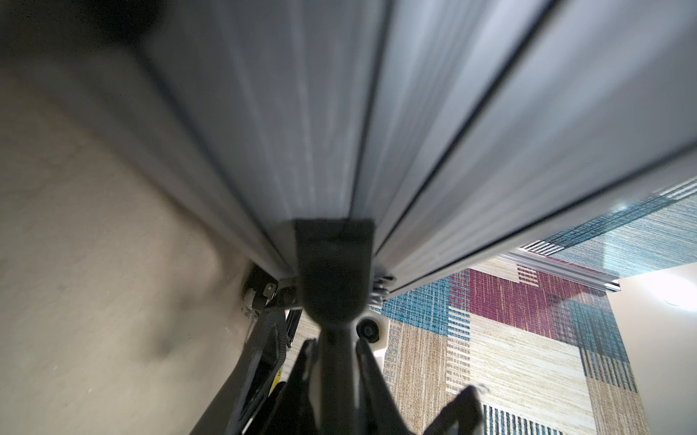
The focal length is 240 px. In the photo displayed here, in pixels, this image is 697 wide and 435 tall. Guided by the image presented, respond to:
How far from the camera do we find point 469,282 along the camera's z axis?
73.5 cm

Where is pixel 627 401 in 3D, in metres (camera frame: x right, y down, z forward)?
(0.714, 0.437, 0.600)

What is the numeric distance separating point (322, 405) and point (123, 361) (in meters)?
0.133

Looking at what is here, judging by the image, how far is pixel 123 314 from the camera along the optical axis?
12.2cm

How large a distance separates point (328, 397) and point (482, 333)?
2.543 feet

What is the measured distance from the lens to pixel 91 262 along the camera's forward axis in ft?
0.326

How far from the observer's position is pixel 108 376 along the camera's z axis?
0.123 meters

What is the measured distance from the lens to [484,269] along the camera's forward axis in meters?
0.755

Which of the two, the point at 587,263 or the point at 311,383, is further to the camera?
the point at 587,263

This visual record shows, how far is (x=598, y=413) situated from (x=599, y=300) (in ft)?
0.935

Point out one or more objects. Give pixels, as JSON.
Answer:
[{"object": "black handle", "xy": [334, 264]}]

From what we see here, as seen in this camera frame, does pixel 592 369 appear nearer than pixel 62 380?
No

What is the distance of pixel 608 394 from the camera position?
1.984 feet

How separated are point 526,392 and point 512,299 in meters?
0.215

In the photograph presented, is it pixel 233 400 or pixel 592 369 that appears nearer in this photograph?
pixel 233 400

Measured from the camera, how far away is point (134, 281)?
123 millimetres

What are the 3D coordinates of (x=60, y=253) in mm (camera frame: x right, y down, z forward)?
(-99, 14, 87)

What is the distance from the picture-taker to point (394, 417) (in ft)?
0.200
